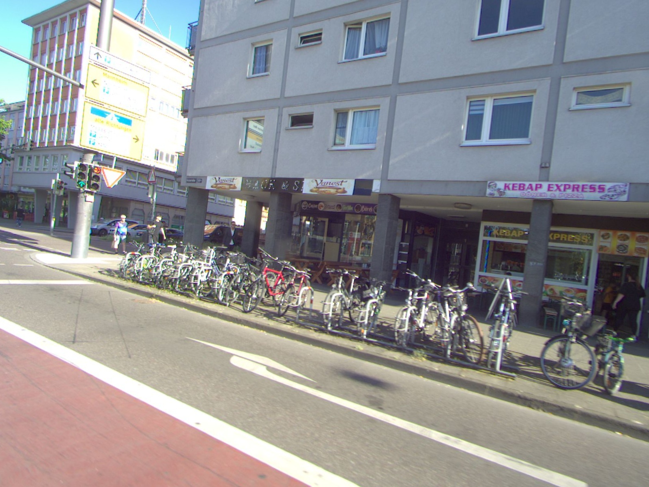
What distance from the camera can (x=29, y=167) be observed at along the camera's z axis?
152 feet

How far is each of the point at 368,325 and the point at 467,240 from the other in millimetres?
11037

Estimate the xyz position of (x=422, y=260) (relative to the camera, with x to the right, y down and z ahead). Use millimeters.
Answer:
(3903, 650, 15888)

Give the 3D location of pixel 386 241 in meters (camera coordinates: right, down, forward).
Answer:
(1.90, -0.05, 12.19)

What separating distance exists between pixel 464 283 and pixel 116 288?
54.8ft

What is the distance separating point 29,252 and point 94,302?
947 centimetres

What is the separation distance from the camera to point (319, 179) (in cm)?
1352

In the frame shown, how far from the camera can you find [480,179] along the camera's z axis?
10.6 m

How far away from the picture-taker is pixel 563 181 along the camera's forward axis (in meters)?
9.55

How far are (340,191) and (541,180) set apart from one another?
19.1ft

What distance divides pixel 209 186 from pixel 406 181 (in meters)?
8.53

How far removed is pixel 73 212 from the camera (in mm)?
45699

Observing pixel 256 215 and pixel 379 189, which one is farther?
pixel 256 215

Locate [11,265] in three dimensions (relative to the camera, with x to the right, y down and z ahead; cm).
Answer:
(-835, 57, 1089)

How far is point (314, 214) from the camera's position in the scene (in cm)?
1671

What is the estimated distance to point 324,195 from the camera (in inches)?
580

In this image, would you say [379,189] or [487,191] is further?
[379,189]

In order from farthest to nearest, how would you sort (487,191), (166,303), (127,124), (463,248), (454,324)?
(463,248), (127,124), (487,191), (166,303), (454,324)

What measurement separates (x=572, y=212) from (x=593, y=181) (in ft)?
7.65

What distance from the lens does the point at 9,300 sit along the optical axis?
6.90 meters

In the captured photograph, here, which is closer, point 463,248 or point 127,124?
point 127,124

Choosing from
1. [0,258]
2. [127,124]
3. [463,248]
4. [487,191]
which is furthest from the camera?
[463,248]

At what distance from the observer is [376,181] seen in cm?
1232
